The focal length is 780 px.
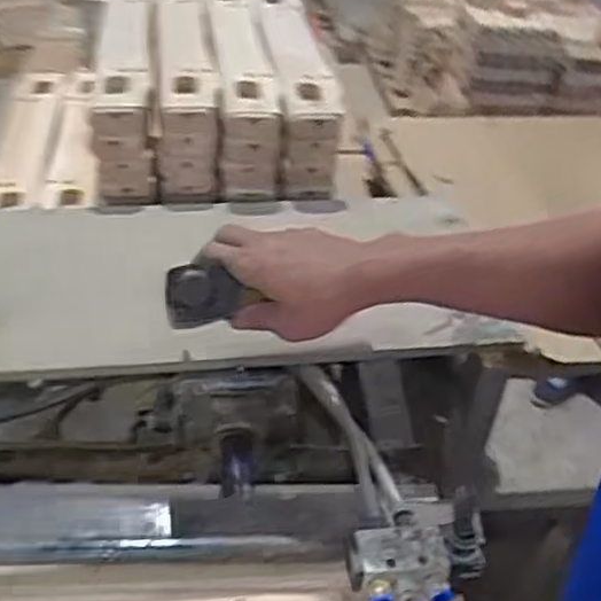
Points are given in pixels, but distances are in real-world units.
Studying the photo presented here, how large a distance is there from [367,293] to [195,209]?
438 mm

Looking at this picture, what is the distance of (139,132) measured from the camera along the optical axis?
0.937 meters

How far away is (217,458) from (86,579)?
8.12 inches

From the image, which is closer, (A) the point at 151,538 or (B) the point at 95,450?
(A) the point at 151,538

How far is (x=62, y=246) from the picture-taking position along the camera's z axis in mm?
832

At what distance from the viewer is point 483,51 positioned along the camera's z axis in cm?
225.2

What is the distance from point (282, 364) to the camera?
740mm

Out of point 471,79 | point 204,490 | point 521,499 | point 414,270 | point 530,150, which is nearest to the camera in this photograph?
point 414,270

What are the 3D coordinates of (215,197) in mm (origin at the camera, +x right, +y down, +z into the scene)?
(-103, -123, 958)

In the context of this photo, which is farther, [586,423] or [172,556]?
[586,423]

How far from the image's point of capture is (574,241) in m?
0.520

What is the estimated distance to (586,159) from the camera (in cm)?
146.3

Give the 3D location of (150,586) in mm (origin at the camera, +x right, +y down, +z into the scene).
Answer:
(-112, 214, 574)

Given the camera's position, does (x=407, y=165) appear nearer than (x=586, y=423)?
Yes

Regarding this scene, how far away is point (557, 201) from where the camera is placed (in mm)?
1455

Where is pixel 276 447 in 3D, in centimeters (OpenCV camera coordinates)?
(-2.3, 14.4, 75.7)

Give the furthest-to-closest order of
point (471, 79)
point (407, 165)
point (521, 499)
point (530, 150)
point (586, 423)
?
1. point (471, 79)
2. point (586, 423)
3. point (521, 499)
4. point (530, 150)
5. point (407, 165)

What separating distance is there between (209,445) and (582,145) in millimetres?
1012

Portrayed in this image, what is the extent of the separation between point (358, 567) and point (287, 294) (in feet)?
0.687

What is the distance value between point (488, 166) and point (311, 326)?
0.874m

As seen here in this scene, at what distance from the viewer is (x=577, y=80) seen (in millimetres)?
2319

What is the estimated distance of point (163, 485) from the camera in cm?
75.6

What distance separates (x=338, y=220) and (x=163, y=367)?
1.068 ft
